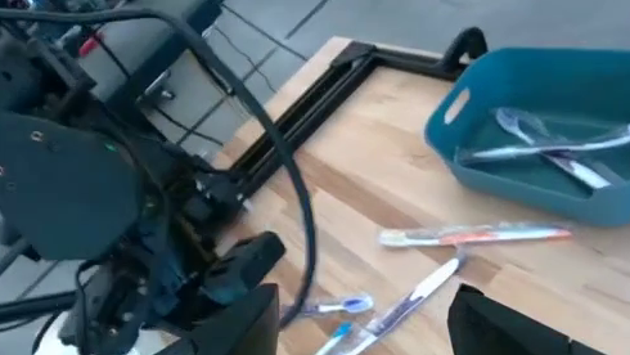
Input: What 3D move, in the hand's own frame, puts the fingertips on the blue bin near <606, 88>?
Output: 10.0 inches to the right, 1.8 inches up, 12.6 inches forward
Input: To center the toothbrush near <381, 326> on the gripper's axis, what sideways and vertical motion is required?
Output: 1.8 inches to the right, 7.0 inches down
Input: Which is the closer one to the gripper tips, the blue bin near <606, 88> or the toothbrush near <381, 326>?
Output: the toothbrush
